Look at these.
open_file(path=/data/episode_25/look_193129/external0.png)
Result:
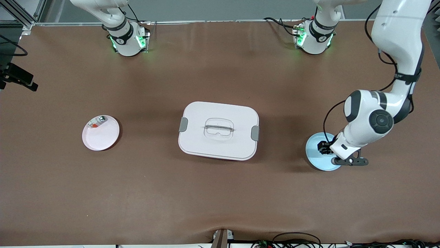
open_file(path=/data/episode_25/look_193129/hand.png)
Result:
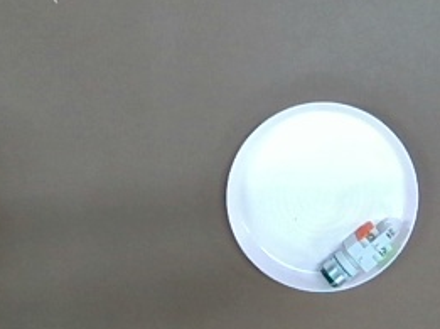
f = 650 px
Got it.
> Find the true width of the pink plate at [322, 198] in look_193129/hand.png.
~18.4 cm
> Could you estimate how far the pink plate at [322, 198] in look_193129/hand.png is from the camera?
~63.8 cm
